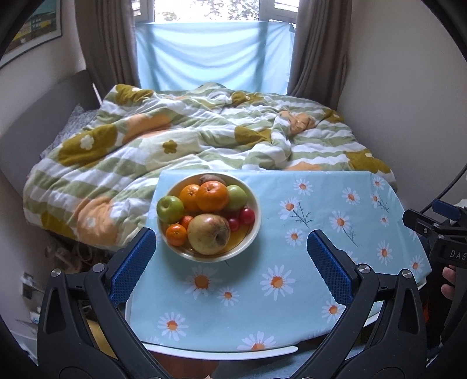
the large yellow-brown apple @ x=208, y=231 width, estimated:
70 mm
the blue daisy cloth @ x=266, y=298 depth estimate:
256 mm
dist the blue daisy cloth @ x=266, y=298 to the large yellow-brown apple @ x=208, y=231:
158 mm
